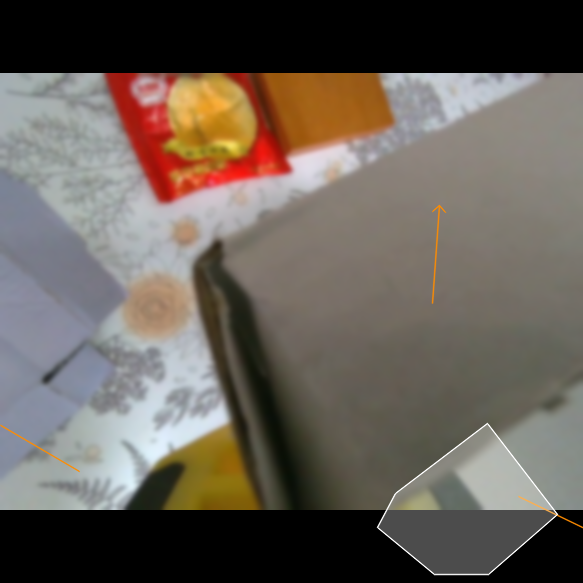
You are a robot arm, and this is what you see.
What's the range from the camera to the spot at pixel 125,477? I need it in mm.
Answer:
213mm.
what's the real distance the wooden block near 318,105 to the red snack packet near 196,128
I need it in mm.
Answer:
104mm.
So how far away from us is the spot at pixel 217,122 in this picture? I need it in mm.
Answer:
239mm.
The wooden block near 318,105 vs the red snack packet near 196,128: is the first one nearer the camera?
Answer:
No.
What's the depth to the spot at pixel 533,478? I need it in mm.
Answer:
409mm.
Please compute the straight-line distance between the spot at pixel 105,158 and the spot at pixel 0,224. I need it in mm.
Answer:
69mm.
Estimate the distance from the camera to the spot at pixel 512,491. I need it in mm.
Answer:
400mm.
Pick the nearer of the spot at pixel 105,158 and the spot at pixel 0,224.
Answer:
The spot at pixel 0,224.
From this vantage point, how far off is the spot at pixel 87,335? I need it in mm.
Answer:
195mm.
